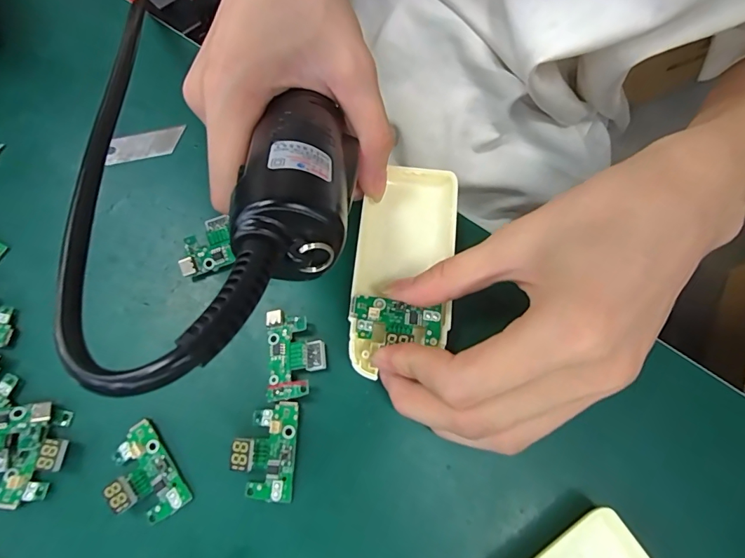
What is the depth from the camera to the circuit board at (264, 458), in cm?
17.9
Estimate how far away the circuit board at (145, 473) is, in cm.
17.7
